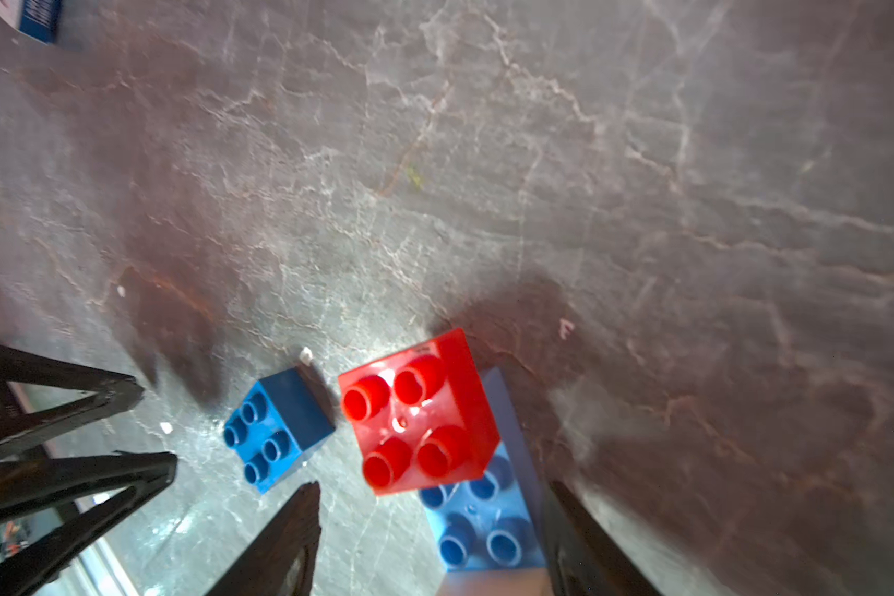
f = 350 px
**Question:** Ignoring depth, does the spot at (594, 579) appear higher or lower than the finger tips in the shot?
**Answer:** Lower

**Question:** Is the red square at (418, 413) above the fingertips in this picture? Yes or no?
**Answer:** Yes

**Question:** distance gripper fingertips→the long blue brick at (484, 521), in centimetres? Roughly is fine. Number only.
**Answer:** 2

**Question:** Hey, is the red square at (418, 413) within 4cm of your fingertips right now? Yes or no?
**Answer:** Yes

